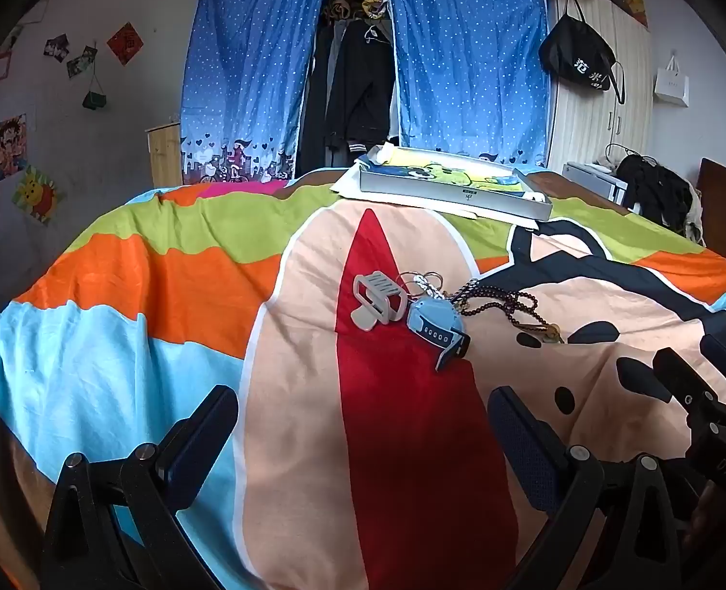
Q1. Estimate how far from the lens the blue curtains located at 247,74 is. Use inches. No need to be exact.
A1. roughly 36 in

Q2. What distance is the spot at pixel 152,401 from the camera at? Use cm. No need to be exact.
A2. roughly 18 cm

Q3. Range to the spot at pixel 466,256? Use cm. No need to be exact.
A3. roughly 41 cm

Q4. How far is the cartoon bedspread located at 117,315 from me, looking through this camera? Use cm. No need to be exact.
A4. roughly 24 cm

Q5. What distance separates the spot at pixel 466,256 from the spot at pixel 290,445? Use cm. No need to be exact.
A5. roughly 34 cm

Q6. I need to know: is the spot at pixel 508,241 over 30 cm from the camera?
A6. yes

